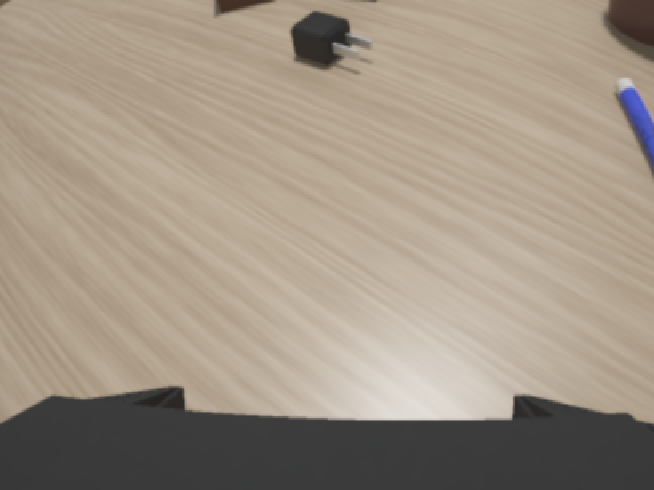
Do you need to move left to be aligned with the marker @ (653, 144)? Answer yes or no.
No

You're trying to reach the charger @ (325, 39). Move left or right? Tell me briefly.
Compared with the jaws, the charger @ (325, 39) is off to the left.

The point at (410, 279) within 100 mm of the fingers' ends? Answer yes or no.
Yes

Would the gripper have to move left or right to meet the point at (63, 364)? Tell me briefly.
Compared with the jaws, the point at (63, 364) is off to the left.

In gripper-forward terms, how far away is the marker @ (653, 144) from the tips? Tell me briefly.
To be level with the marker @ (653, 144), the gripper must still advance 9.0 cm.

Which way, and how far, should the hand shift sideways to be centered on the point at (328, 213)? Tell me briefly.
Taken left-right from the claw, the point at (328, 213) is located 1.3 cm to the left.

